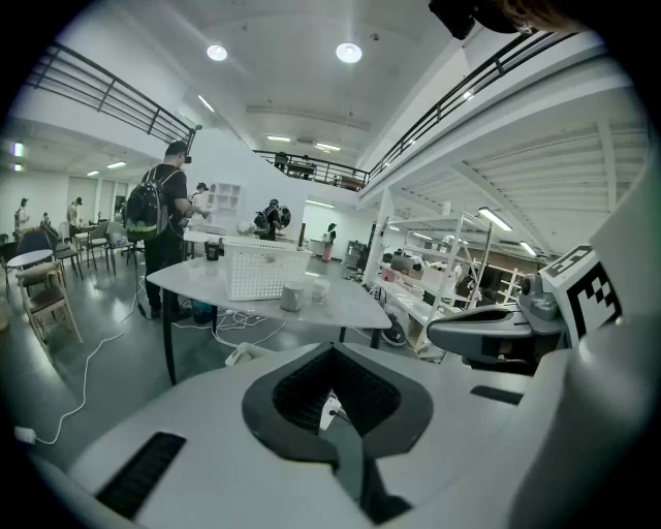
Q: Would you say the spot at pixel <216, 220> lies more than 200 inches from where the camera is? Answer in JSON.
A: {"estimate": false}
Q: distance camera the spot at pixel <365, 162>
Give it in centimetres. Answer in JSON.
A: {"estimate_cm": 474}
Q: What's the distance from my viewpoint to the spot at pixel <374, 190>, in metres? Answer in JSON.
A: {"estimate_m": 3.95}
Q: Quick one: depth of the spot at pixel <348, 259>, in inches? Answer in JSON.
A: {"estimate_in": 232}
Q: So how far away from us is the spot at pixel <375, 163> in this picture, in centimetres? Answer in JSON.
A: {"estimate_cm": 466}
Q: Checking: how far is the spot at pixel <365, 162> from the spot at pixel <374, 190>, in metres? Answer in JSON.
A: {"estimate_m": 1.71}
